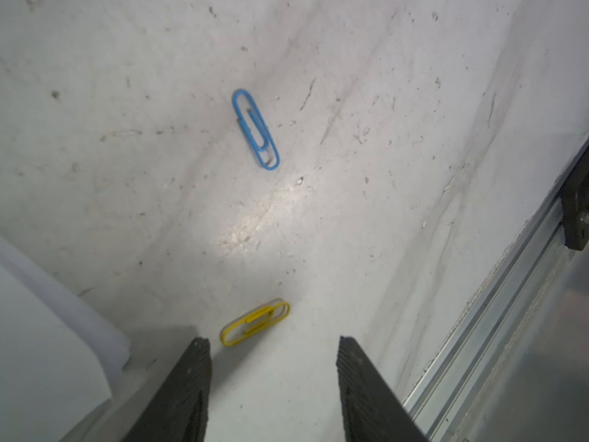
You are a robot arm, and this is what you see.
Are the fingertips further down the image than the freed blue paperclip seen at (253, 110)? Yes
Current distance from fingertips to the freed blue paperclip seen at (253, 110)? Approximately 3 inches
